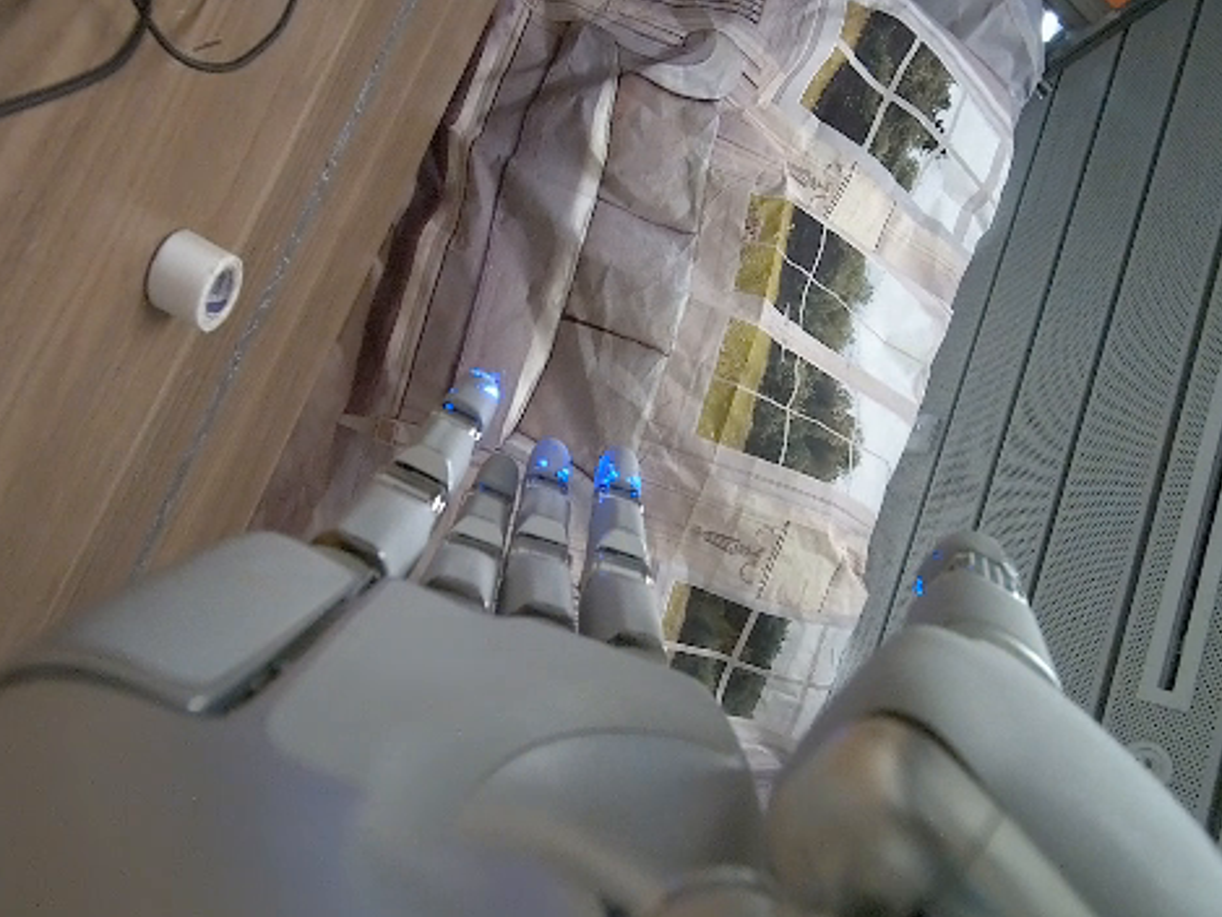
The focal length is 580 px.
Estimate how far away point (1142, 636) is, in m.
1.188
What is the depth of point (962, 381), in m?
1.891
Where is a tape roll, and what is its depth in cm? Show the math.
Pixel: (194, 280)
Opposite edges: (175, 318), (212, 244)
Span in pixels = √((212 - 175)² + (318 - 244)²) = 83 px
True span ≈ 4.0 cm
Distance from the camera = focal length · true span / span in pixels = 580 · 4.0 / 83 = 28.0 cm
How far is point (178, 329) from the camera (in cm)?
33.9
